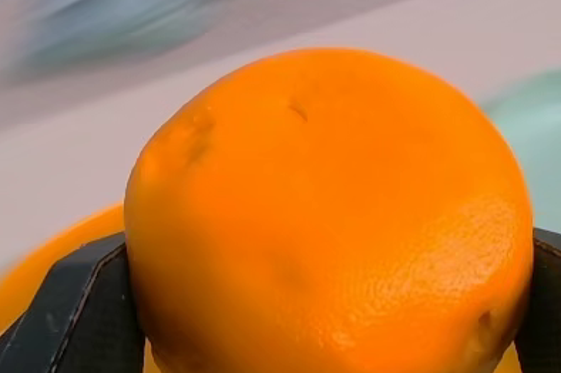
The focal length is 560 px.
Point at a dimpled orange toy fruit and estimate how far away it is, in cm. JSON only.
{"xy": [328, 217], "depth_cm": 7.4}
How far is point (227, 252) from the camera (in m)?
0.073
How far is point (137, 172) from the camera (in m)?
0.085
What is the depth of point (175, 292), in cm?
7.6
